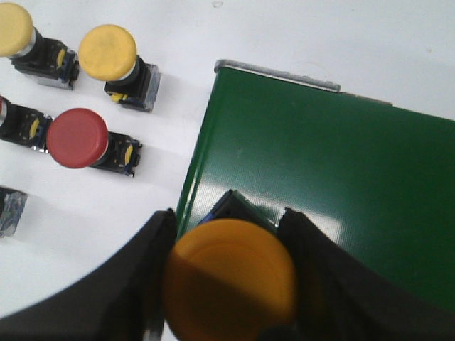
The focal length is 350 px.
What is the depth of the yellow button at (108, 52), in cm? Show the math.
True size ≈ 3.7 cm
Edges: (79, 52), (136, 52)
Size in the image = 136 - 79 = 57 px
Depth = focal length · true size / size in the image = 350 · 3.7 / 57 = 22.7 cm
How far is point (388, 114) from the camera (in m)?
0.214
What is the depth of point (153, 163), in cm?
29.0
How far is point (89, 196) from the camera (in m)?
0.289
